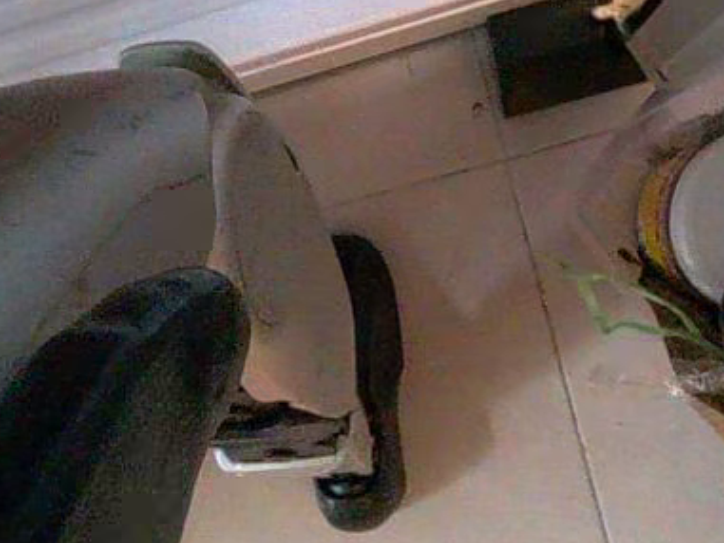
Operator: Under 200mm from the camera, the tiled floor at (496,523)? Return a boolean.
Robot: false
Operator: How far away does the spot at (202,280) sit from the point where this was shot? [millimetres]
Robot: 96
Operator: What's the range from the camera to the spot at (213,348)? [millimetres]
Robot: 95
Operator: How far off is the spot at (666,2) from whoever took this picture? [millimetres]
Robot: 410
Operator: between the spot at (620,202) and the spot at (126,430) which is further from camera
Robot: spot at (620,202)
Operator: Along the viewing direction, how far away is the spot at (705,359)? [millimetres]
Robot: 502
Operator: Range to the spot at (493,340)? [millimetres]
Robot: 570
